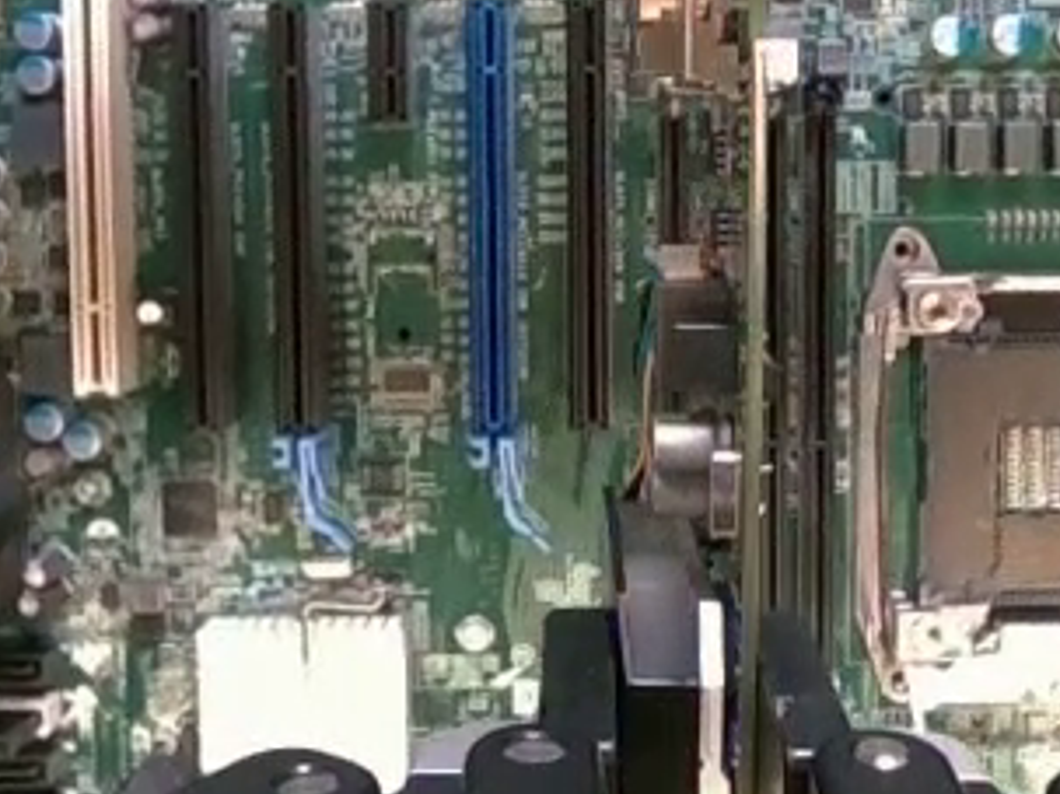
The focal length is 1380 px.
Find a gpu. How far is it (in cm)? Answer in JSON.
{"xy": [711, 421], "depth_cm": 15.4}
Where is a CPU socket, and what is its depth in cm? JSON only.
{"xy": [1051, 463], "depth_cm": 29.5}
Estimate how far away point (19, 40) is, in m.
0.28
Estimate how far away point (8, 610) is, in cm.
29.5
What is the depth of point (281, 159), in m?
0.28
